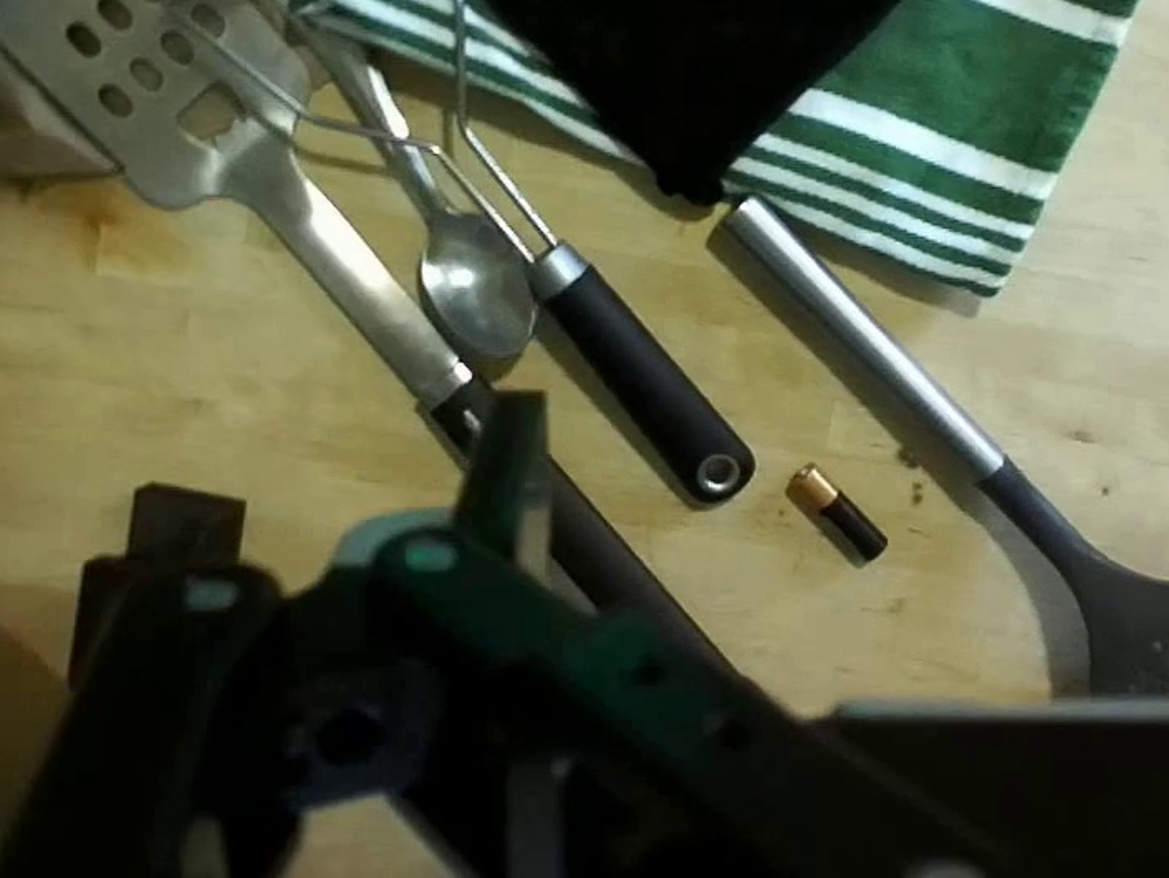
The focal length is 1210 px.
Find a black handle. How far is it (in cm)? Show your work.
Location: (707, 459)
Edges: (545, 254), (735, 492)
Apparent size = sqrt((735 - 545)^2 + (492 - 254)^2) = 305 px
Real size ≈ 13.0 cm
Distance from the camera = focal length * real size / apparent size = 1210 * 13.0 / 305 = 51.6 cm
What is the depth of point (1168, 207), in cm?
52.7
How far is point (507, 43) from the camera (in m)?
0.497
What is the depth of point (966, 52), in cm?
49.8
